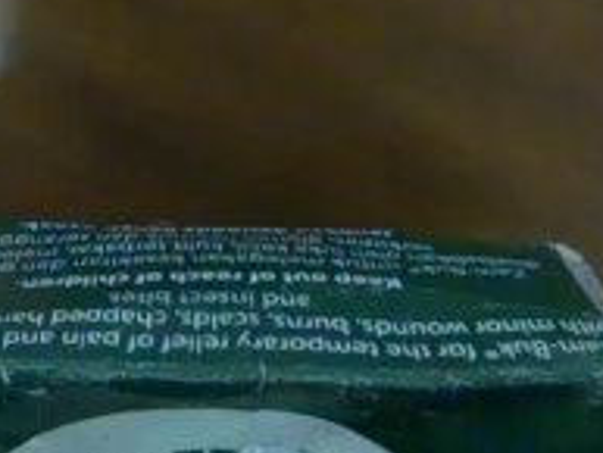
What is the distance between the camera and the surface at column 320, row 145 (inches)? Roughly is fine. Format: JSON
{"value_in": 4}
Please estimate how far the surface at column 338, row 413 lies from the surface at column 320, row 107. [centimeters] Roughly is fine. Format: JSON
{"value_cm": 4}
